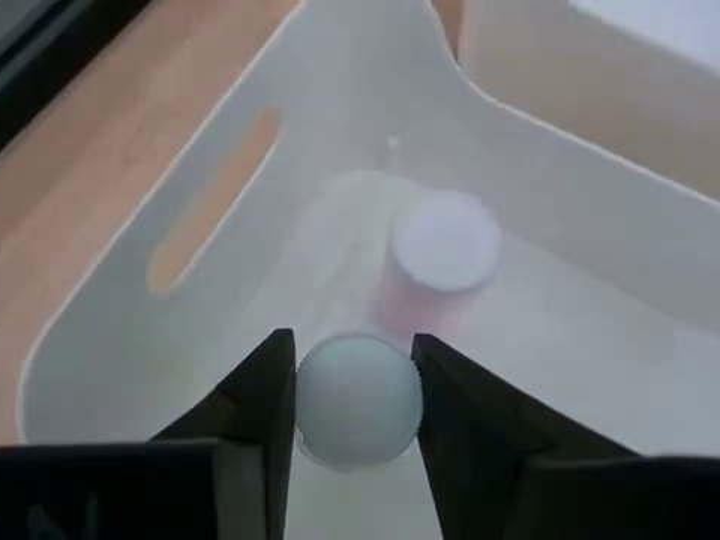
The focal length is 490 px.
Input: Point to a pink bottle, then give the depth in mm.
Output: (440, 258), 115 mm
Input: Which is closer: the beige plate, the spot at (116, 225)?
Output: not in this picture
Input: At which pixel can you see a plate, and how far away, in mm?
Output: plate not visible
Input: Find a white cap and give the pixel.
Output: (356, 404)
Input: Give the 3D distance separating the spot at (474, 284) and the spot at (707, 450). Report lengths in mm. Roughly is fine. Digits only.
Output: 110
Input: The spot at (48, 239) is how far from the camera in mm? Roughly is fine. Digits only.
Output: 176
